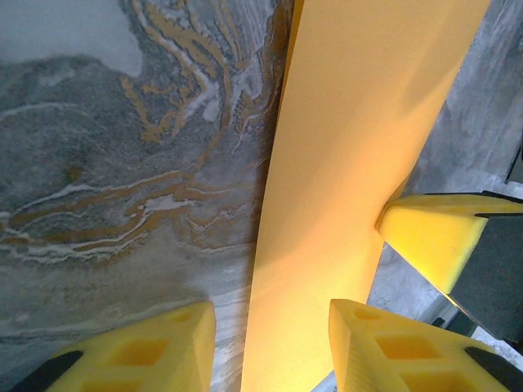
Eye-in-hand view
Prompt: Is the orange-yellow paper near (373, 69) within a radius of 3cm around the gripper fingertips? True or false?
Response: false

